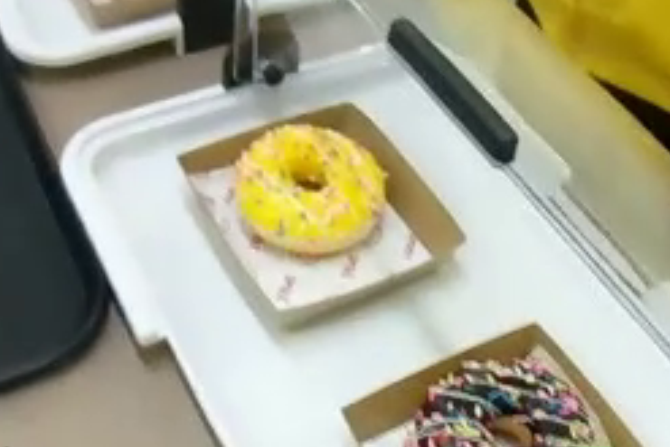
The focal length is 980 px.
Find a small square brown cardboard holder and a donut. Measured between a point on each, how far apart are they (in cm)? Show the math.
Small square brown cardboard holder: at (413, 199), depth ~ 61.3 cm
Donut: at (310, 190), depth ~ 61.4 cm
Gap in the image plane ~ 6.5 cm
Depth gap = 61.4 - 61.3 = 0.1 cm
Straight-line distance = sqrt(gap in the image plane**2 + depth gap**2) = sqrt(6.5**2 + 0.1**2) = 6.5 cm
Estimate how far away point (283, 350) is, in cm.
54.6
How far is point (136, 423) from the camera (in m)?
0.508
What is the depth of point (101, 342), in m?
0.545
